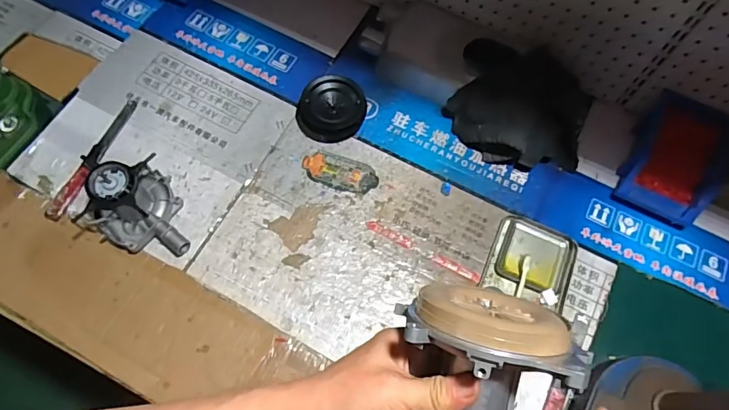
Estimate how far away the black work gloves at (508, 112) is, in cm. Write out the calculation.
Edge pixels: (441, 109), (590, 109)
Actual size ~ 23.4 cm
Size in pixels = 590 - 441 = 149 px
Focal length ~ 470 px
Distance from the camera = focal length * actual size / size in pixels = 470 * 23.4 / 149 = 73.8 cm
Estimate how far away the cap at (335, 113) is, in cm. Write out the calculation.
Edge pixels: (296, 110), (367, 110)
Actual size ~ 12.0 cm
Size in pixels = 367 - 296 = 71 px
Distance from the camera = focal length * actual size / size in pixels = 470 * 12.0 / 71 = 79.4 cm
